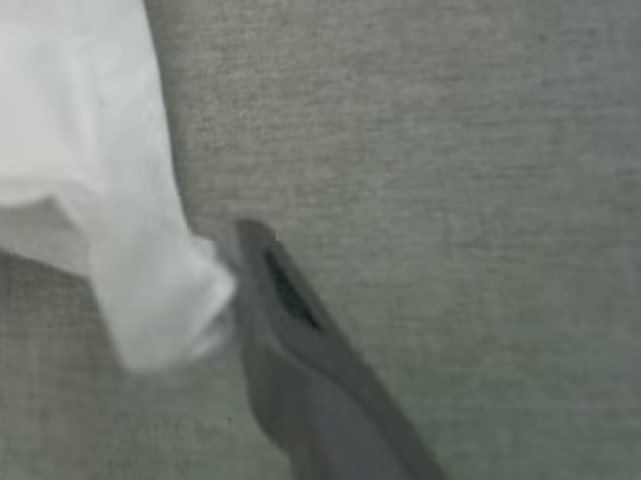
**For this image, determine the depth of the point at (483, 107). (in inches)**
5.6 inches

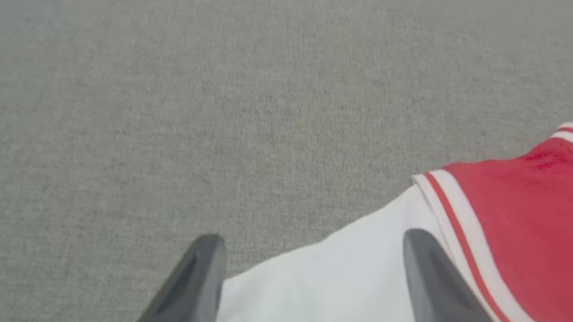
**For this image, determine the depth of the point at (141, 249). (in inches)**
7.4 inches

